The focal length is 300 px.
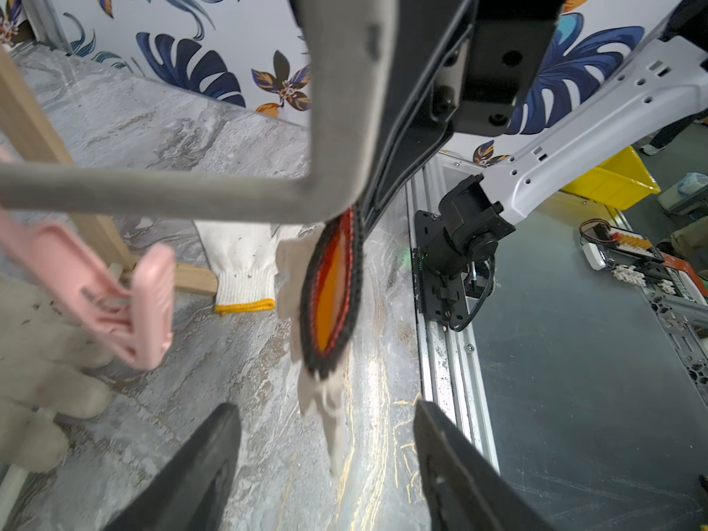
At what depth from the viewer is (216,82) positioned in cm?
59.2

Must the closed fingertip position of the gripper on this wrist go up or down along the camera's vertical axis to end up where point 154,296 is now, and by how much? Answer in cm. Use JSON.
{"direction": "up", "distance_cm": 3.8}

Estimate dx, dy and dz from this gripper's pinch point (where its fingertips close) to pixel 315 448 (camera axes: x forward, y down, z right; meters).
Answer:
(0.226, 0.135, -0.034)

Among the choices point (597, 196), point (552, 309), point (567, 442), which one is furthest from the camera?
point (597, 196)

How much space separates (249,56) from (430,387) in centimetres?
63.0

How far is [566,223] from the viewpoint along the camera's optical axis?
69.7 centimetres

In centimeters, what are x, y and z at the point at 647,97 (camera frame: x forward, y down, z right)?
(30.3, -15.3, 28.1)

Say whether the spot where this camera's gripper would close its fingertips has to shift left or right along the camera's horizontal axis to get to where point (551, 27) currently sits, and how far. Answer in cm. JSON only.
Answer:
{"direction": "right", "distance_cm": 7.9}

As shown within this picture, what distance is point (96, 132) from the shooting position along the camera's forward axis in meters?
0.42

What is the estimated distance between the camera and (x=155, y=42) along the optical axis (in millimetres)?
534

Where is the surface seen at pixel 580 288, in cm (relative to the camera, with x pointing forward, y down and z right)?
(59.3, 3.8, 41.8)

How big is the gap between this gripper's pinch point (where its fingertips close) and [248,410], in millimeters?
264

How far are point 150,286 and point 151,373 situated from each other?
0.986 ft

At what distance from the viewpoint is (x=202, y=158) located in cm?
46.3

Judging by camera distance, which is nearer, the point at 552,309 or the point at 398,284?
the point at 398,284

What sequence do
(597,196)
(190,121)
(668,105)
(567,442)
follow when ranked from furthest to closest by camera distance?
(597,196), (190,121), (567,442), (668,105)

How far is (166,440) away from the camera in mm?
281

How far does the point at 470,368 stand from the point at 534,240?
33.3 cm

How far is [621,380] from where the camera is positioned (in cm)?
51.0

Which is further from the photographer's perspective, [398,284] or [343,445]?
[398,284]

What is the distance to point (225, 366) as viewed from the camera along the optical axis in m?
0.33

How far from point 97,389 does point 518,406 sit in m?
0.50

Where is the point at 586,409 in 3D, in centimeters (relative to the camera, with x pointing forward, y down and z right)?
(46.1, 18.9, 32.8)

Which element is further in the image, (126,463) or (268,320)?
(268,320)

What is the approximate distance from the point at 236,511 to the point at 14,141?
33.1 cm

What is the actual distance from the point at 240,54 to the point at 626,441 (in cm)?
86.3

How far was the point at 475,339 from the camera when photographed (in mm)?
460
